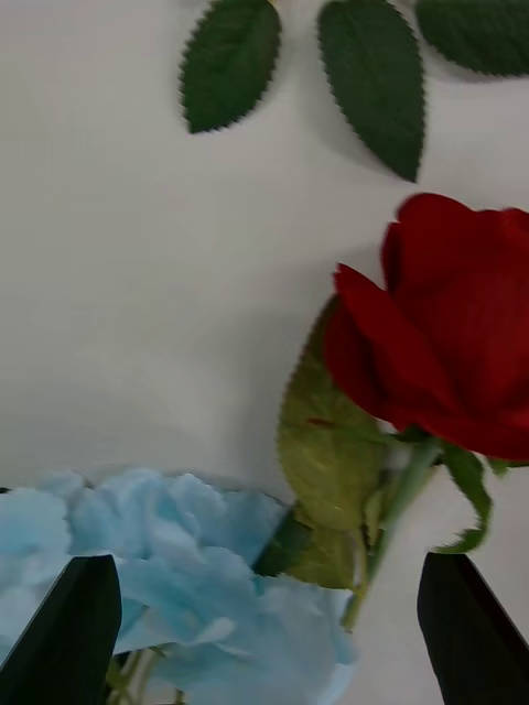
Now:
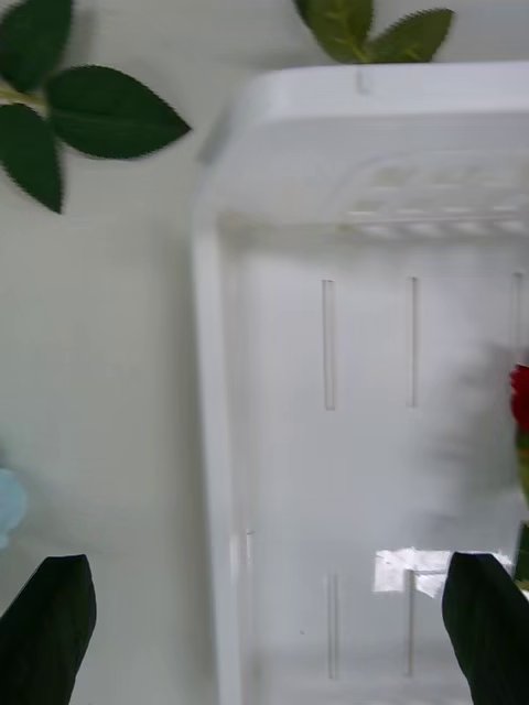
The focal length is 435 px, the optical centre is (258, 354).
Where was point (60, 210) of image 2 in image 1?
[415, 177]
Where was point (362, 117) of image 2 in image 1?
out of view
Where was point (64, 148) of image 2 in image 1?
[429, 69]
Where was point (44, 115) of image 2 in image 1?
[408, 10]
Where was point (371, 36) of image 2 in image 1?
out of view
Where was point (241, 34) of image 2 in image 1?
out of view
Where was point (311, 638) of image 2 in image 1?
out of view
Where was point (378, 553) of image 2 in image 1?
out of view
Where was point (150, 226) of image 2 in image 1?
out of view
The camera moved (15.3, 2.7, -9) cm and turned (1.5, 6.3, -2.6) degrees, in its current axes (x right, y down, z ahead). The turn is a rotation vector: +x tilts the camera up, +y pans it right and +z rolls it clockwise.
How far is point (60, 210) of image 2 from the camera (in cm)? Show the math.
Same point in image 1: (415, 177)
Lens distortion: small
Corrected for the turn = (415, 177) rotated by (-1.5, -6.3, 2.6) degrees = (369, 202)
Parallax in x = 369 − 60 = 309 px
Pixels from centre = 369 − 258 = 111 px
Depth = (focal length × move right − pixels from centre × move ahead) / parallax = (435 × 15.3 − 111 × (-9)) / 309 = (6655.5 − (-999)) / 309 = 7654.5 / 309 = 24.8 cm
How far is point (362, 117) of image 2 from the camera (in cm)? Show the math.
Same point in image 1: out of view, so can't triangulate
Estimated depth ≈ 13.8 cm
